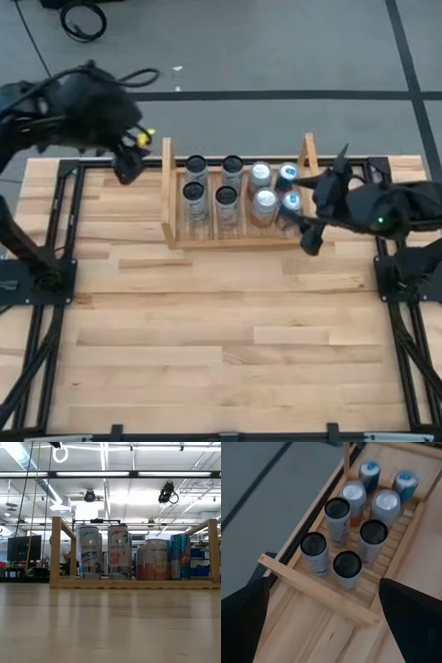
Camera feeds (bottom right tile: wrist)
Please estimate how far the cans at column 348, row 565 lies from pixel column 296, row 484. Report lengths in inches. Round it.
roughly 58 in
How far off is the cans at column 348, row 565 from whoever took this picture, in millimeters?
roughly 380 mm
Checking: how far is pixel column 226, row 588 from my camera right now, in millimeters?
roughly 1355 mm
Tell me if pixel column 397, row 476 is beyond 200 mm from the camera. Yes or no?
yes
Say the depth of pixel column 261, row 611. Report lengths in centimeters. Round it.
roughly 9 cm
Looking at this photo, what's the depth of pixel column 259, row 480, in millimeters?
roughly 1727 mm
